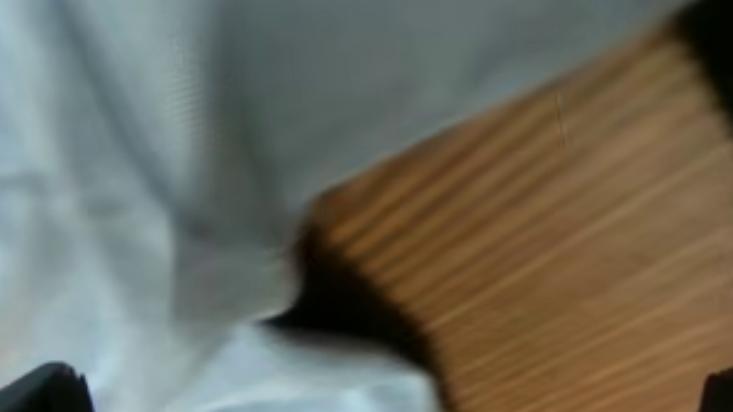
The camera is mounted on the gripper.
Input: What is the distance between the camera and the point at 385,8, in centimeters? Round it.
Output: 12 centimeters.
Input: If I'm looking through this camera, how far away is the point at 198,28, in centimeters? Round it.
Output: 13 centimeters.
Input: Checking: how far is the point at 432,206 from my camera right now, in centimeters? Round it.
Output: 15 centimeters.
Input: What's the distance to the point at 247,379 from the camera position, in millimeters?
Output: 170 millimeters.
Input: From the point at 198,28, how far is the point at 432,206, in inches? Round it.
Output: 2 inches.
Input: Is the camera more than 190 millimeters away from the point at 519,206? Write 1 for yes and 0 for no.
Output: 0
